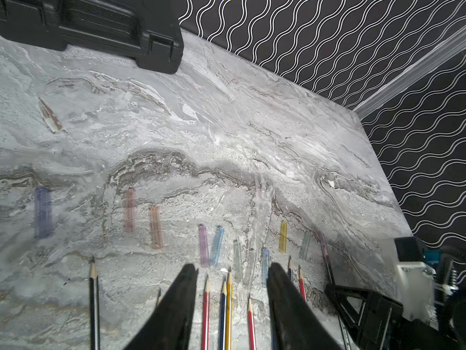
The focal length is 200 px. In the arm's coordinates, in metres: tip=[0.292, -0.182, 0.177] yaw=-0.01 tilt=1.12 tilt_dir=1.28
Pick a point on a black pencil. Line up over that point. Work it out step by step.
Black pencil: at (95, 304)
Where the gripper would land: (160, 290)
Error right in the picture ≈ -0.057 m
Error up in the picture ≈ -0.012 m
Picture right, in the arm's axes = (cos(yaw), sin(yaw)) = (cos(-0.01), sin(-0.01)) = (1.000, -0.010)
Picture up, in the arm's axes = (-sin(yaw), cos(yaw)) = (0.010, 1.000)
Move = error right × picture right + error up × picture up = -0.057 × (1.000, -0.010) + (-0.012) × (0.010, 1.000) = (-0.057, -0.011) m
Goal = tip + move = (0.292, -0.182) + (-0.057, -0.011) = (0.235, -0.193) m
Length of the move = √((-0.057)² + (-0.011)²) = 0.058 m
Lined up to begin with (within 0.02 m)? 0.058 ≥ 0.02, so no
